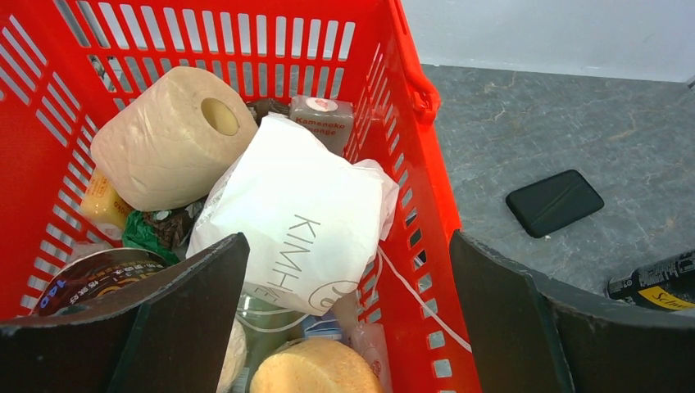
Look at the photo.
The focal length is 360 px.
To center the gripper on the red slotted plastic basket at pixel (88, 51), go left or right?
Left.
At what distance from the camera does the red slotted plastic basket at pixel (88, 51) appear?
319 millimeters.
